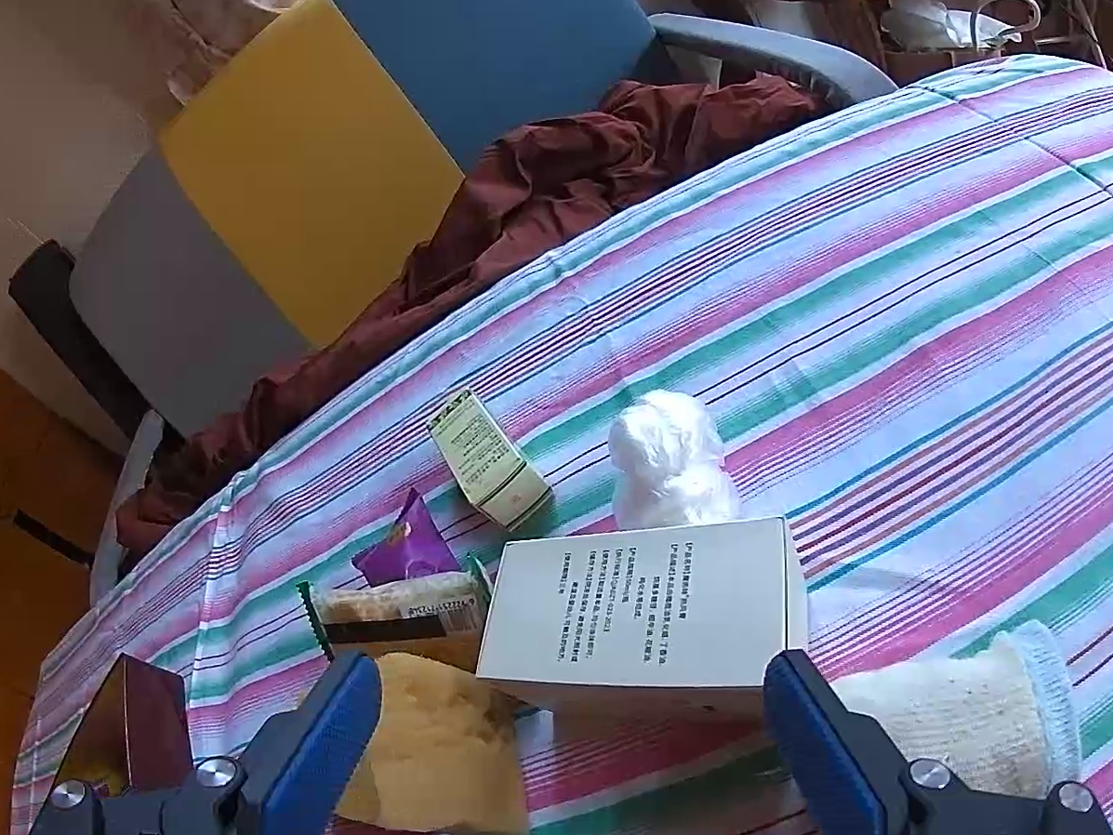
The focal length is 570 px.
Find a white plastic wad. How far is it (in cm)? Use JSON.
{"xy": [666, 459], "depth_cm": 20.6}
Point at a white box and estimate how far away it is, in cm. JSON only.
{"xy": [648, 613], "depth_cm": 15.9}
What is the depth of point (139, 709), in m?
0.287
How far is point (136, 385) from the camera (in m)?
0.877
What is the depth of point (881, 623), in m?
0.170
